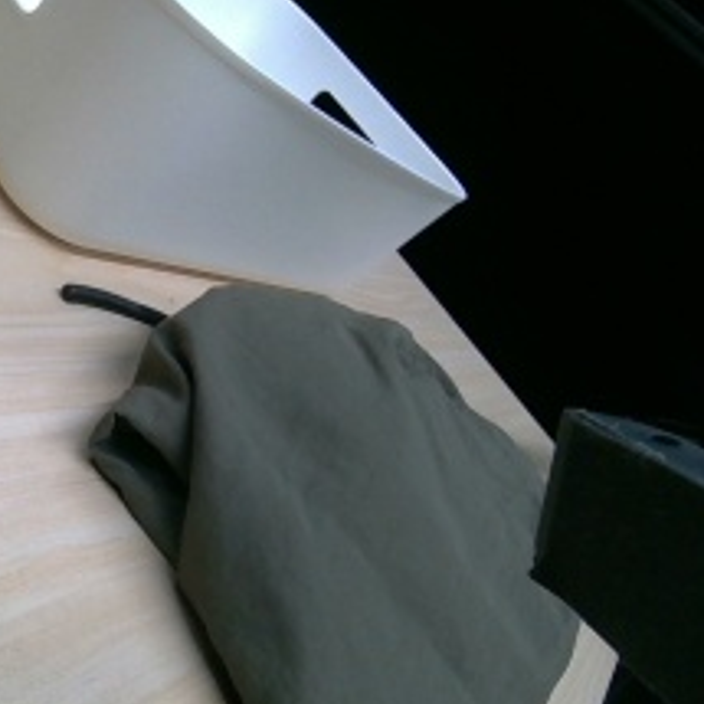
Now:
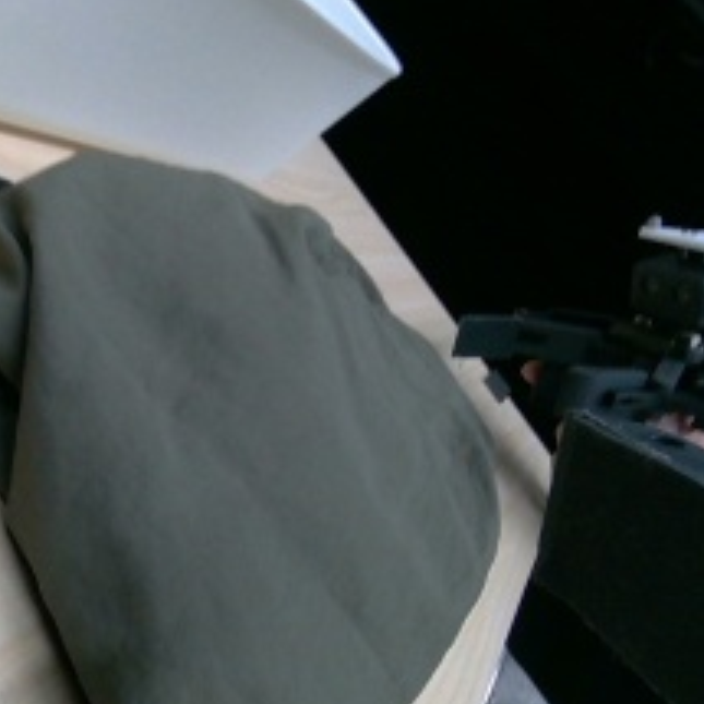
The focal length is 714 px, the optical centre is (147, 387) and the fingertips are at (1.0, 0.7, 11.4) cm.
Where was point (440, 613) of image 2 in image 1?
[531, 673]
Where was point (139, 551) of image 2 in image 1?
[288, 602]
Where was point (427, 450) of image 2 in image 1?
[509, 528]
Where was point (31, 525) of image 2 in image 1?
[201, 582]
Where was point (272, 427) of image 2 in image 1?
[380, 507]
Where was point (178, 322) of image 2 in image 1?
[302, 423]
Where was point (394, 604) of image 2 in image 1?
[490, 660]
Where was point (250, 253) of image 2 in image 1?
[352, 364]
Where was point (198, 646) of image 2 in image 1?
[336, 677]
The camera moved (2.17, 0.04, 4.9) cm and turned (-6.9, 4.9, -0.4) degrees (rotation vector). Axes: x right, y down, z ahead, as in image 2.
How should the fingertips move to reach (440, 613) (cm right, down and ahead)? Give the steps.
Match in image 1: (531, 673)
Lens distortion: small
With the camera's turn undone = (531, 673) rotated by (6.9, -4.9, 0.4) degrees = (441, 570)
Shift in y = 570 − 613 = -43 px
Pixels from centre = 570 − 387 = 183 px
Depth = (focal length × move down − pixels from centre × move ahead) ÷ shift = (714 × 0.04 − 183 × 4.9) ÷ (-43) = (28.56 − 896.7) ÷ (-43) = -868.14 ÷ (-43) = 20.2 cm
Right of the camera = (x − centre x) × depth ÷ focal length = (440 − 147) × 20.2 ÷ 714 = 8.3 cm
Down from the camera = (y − centre y) × depth ÷ focal length = (613 − 387) × 20.2 ÷ 714 = 6.4 cm
From the fingertips = (right, down, depth) − fingertips = (8.3, 6.4, 20.2) − (1.0, 0.7, 11.4) = (7.3, 5.7, 8.8) cm
Between the fingers? no
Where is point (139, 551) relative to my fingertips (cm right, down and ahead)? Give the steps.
Match in image 1: (288, 602)
Lens distortion: small
With the camera's turn undone = (288, 602) rotated by (6.9, -4.9, 0.4) degrees = (221, 510)
Shift in x = 221 − 139 = 82 px
Pixels from centre = 221 − 147 = 74 px
Depth = (focal length × move right − pixels from centre × move ahead) ÷ shift = (714 × 2.17 − 74 × 4.9) ÷ 82 = (1549.38 − 362.6) ÷ 82 = 1186.78 ÷ 82 = 14.5 cm
Right of the camera = (x − centre x) × depth ÷ focal length = (139 − 147) × 14.5 ÷ 714 = -0.2 cm
Down from the camera = (y − centre y) × depth ÷ focal length = (551 − 387) × 14.5 ÷ 714 = 3.3 cm
From the fingertips = (right, down, depth) − fingertips = (-0.2, 3.3, 14.5) − (1.0, 0.7, 11.4) = (-1.2, 2.6, 3.1) cm
Between the fingers? no
